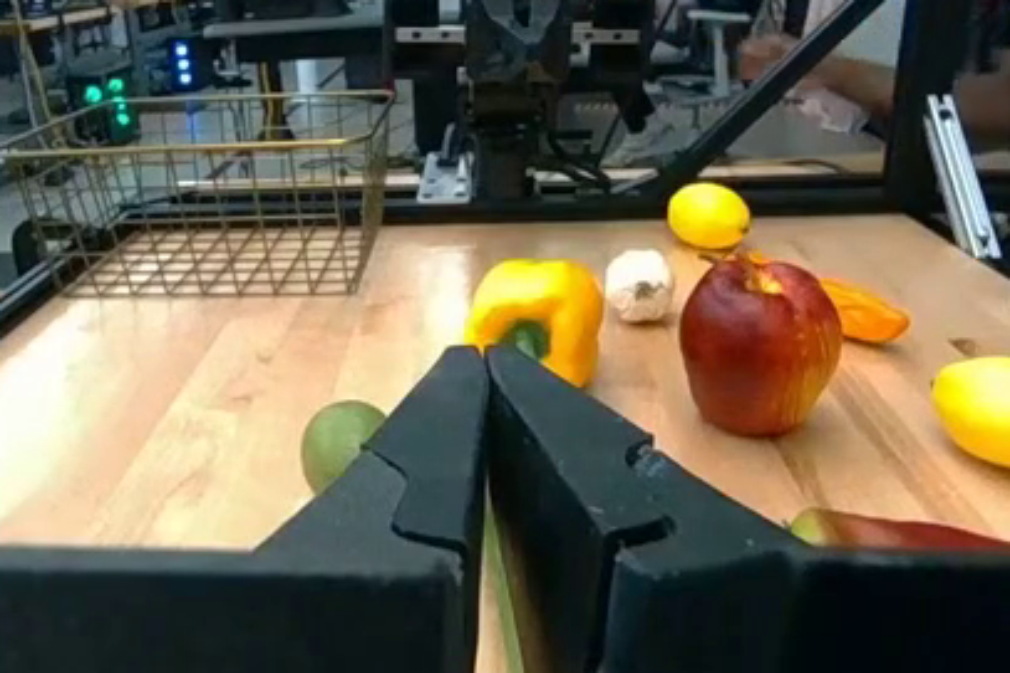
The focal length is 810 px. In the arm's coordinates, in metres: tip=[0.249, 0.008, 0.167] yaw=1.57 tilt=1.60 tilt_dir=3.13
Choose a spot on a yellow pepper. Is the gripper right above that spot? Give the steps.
Yellow pepper: at (539, 296)
Spot straight below the gripper: below the picture
Error right in the picture ≈ 0.053 m
Error up in the picture ≈ 0.303 m
Picture right, in the arm's axes = (cos(yaw), sin(yaw)) = (cos(1.57), sin(1.57)) = (0.001, 1.000)
Picture up, in the arm's axes = (-sin(yaw), cos(yaw)) = (-1.000, 0.001)
Move = error right × picture right + error up × picture up = 0.053 × (0.001, 1.000) + 0.303 × (-1.000, 0.001) = (-0.303, 0.053) m
Target = tip + move = (0.249, 0.008) + (-0.303, 0.053) = (-0.054, 0.061) m
Length of the move = √((-0.303)² + 0.053²) = 0.308 m
Lined up (within 0.02 m)? 0.308 ≥ 0.02, so no
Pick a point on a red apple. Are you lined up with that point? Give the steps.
Red apple: at (760, 319)
Spot straight below the gripper: below the picture
Error right in the picture ≈ 0.149 m
Error up in the picture ≈ 0.250 m
Picture right, in the arm's axes = (cos(yaw), sin(yaw)) = (cos(1.57), sin(1.57)) = (0.001, 1.000)
Picture up, in the arm's axes = (-sin(yaw), cos(yaw)) = (-1.000, 0.001)
Move = error right × picture right + error up × picture up = 0.149 × (0.001, 1.000) + 0.250 × (-1.000, 0.001) = (-0.250, 0.149) m
Target = tip + move = (0.249, 0.008) + (-0.250, 0.149) = (-0.001, 0.157) m
Length of the move = √((-0.250)² + 0.149²) = 0.291 m
Lined up (within 0.02 m)? 0.291 ≥ 0.02, so no
